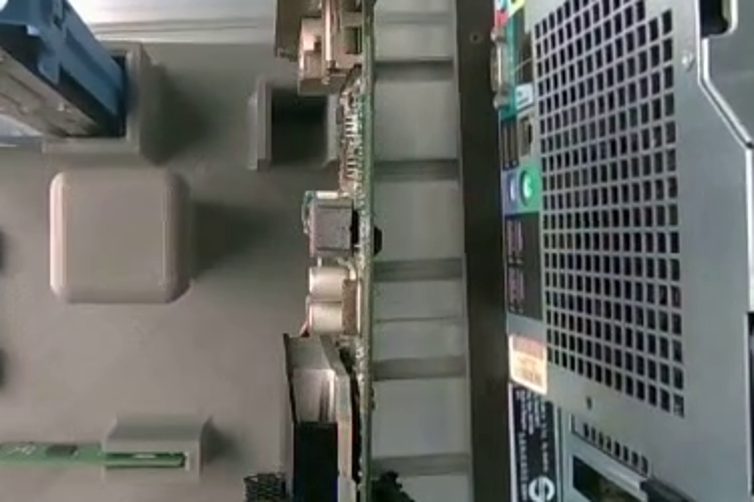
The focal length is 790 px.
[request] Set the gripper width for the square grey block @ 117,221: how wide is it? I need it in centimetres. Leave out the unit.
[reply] 2.9
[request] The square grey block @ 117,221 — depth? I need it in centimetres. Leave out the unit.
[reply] 17.0
